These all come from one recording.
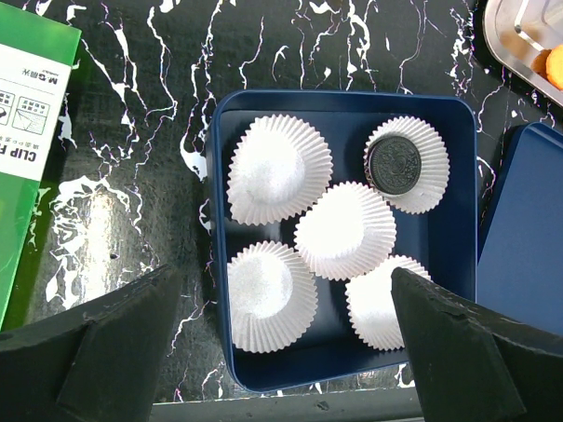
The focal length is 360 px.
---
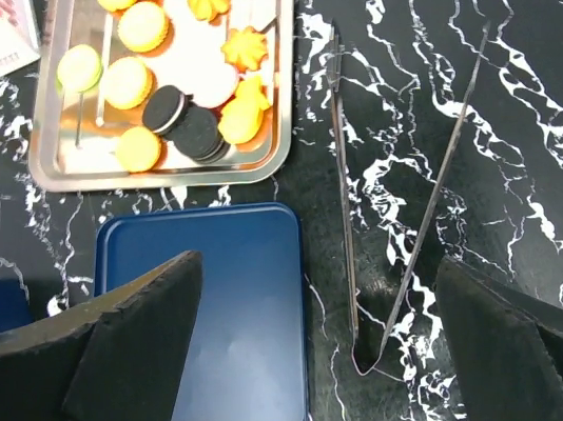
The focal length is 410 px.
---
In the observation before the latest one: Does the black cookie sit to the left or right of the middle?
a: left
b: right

b: right

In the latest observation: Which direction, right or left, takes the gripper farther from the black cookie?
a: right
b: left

a: right

